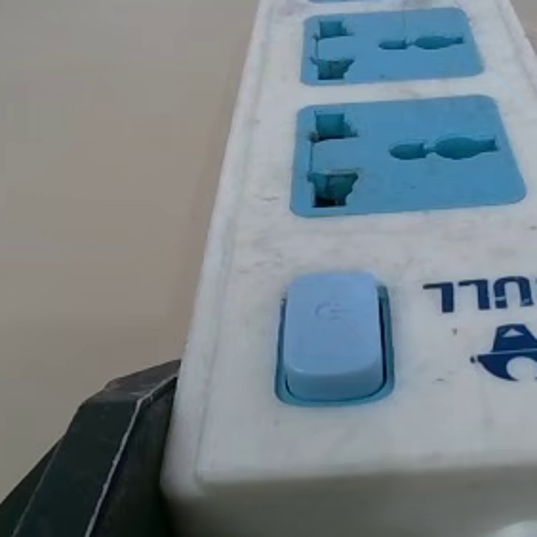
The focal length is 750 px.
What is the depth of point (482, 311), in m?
0.086
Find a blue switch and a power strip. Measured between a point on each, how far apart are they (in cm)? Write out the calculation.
Blue switch: at (330, 358), depth ≈ 7.8 cm
Power strip: at (437, 400), depth ≈ 7.7 cm
Difference across the image ≈ 1.2 cm
Depth difference = 7.8 - 7.7 = 0.1 cm
Total distance = √(difference across the image² + depth difference²) = √(1.2² + 0.1²) = 1.2 cm
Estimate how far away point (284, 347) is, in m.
0.079
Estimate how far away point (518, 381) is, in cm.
7.8
